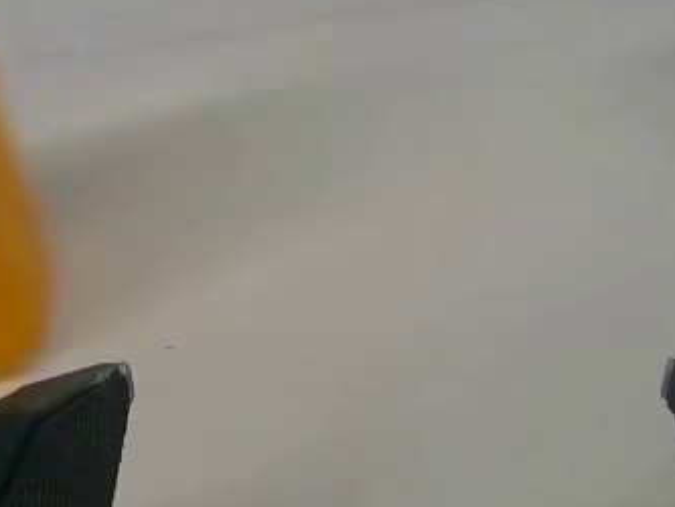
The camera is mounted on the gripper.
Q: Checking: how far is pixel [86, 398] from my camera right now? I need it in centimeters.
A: 8.5 cm or so.
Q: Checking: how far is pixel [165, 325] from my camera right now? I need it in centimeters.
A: 17.7 cm or so.
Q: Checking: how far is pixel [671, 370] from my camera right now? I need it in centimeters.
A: 10.2 cm or so.
